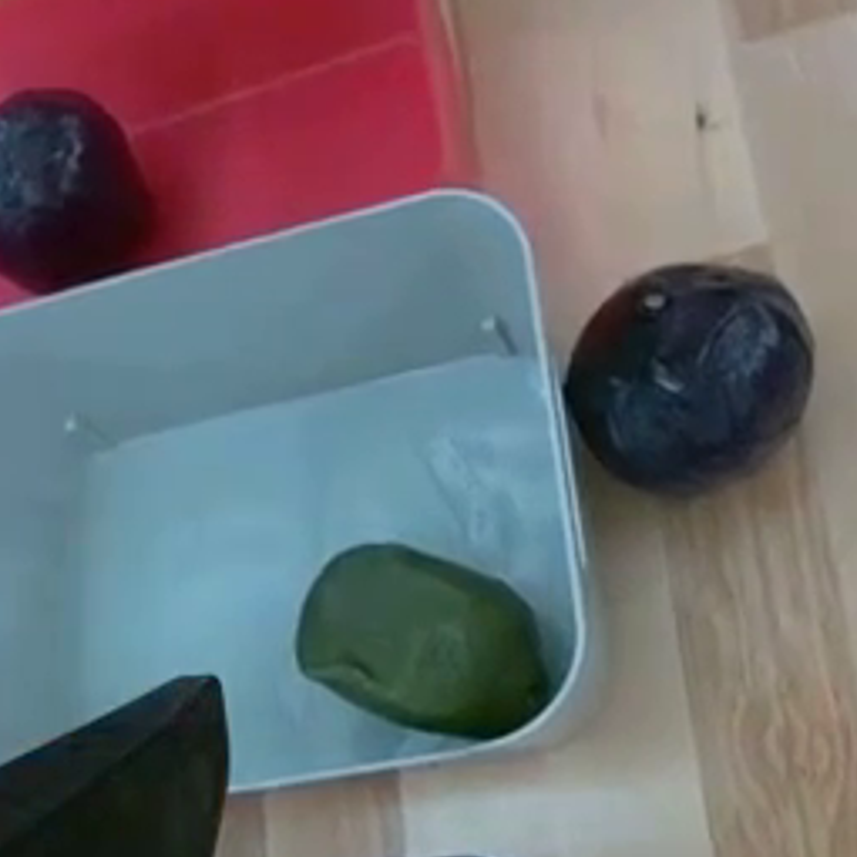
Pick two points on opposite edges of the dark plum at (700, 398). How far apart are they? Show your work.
Physical size: about 5.9 cm
Edges: (647, 272), (735, 479)
Size in pixels = sqrt((735 - 647)^2 + (479 - 272)^2) = 225 px
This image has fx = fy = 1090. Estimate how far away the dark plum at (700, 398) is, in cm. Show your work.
Distance = focal length * physical size / size in pixels = 1090 * 5.9 / 225 = 28.6 cm
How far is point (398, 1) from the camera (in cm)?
37.2
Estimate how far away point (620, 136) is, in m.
0.356
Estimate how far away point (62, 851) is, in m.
0.076
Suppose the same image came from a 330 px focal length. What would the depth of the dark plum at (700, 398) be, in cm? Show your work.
Distance = focal length * physical size / size in pixels = 330 * 5.9 / 225 = 8.7 cm
